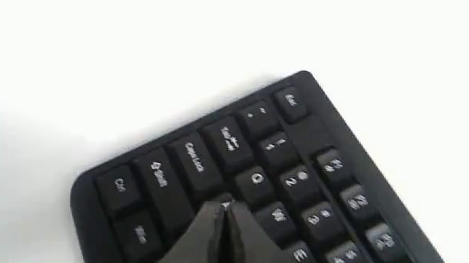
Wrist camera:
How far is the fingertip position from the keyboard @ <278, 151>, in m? Around 0.073 m.
